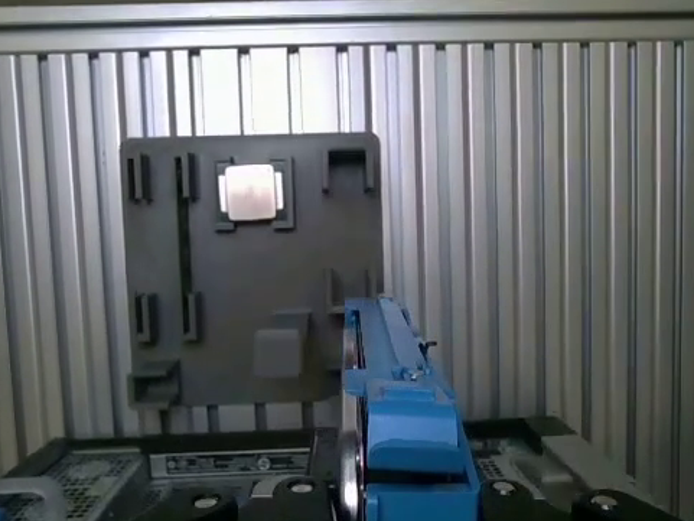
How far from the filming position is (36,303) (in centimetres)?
45.8

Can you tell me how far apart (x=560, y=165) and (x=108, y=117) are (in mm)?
369

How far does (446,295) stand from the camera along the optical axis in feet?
1.551

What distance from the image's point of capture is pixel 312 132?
1.518 feet

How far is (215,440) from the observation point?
0.456 meters

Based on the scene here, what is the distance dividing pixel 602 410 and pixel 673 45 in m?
0.311

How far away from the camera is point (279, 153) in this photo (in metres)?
0.453

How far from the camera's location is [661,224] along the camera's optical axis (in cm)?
48.0

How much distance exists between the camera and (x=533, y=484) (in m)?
0.379

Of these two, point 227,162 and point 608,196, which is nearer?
point 227,162

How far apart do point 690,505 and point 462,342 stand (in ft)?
0.834

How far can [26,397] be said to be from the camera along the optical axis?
459 mm

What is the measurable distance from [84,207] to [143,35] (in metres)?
0.143

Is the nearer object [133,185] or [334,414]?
[133,185]

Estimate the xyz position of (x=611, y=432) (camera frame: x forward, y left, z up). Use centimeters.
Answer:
(48.2, -22.7, -14.7)

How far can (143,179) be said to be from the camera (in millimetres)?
436

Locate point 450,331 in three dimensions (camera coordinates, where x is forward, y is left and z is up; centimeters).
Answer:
(47.3, -8.6, -5.9)

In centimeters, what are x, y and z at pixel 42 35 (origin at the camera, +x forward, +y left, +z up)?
(44.9, 23.9, 17.6)

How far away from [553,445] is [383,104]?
293 millimetres

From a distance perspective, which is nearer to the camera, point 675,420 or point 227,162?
point 227,162

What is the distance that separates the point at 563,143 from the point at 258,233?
262 millimetres
